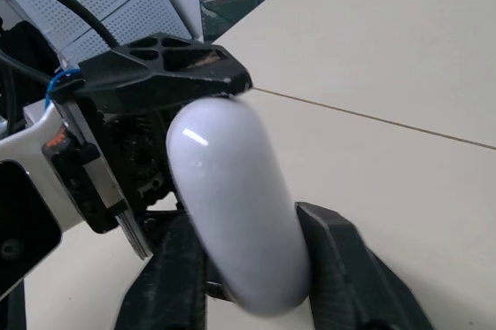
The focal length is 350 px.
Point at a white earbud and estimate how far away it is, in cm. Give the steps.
Location: (237, 201)
Endpoints: (198, 101), (282, 312)
Apparent size = √((282 - 198)² + (312 - 101)²) = 227 px
Real size ≈ 4.8 cm
Distance = focal length · real size / apparent size = 350 · 4.8 / 227 = 7.4 cm
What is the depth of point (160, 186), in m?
0.149
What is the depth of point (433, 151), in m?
0.269
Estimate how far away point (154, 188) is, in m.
0.148
